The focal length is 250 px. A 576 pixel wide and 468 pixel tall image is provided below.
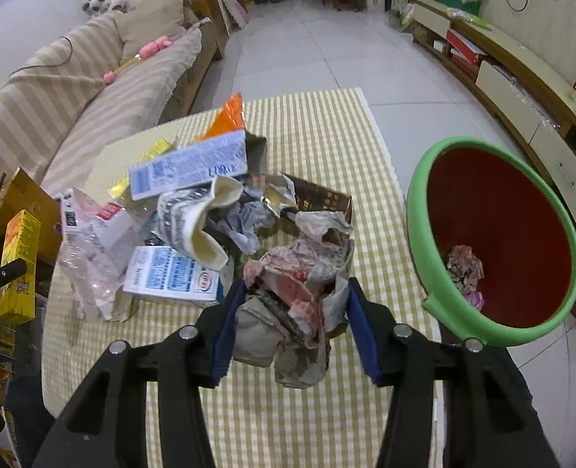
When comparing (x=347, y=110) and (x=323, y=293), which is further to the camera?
(x=347, y=110)

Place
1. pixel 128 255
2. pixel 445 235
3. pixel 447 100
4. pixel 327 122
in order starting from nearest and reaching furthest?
pixel 128 255 < pixel 327 122 < pixel 445 235 < pixel 447 100

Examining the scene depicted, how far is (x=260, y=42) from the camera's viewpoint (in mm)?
1672

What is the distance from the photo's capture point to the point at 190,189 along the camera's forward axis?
8.15 inches

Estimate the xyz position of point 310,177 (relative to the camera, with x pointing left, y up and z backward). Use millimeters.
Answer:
(-26, 65, -281)

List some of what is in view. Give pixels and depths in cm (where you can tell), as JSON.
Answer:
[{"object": "TV cabinet", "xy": [520, 84]}, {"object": "tablecloth", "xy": [318, 128], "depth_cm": 32.0}, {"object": "striped sofa", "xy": [74, 87]}]

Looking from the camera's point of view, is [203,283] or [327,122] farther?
[327,122]

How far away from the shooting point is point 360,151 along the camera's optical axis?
28.8 cm

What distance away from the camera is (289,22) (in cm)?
190.6

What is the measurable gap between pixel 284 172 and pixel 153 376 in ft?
0.859

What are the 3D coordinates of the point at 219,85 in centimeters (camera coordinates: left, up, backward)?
(43.9, 92.6, -133.8)

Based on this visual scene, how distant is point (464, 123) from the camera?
0.876 metres

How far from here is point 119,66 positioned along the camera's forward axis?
1024mm

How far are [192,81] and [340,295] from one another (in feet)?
4.268

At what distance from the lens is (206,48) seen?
122.0cm

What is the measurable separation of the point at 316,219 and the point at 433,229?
0.327m

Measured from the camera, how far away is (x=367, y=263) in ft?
0.733

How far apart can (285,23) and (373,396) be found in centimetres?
289.8
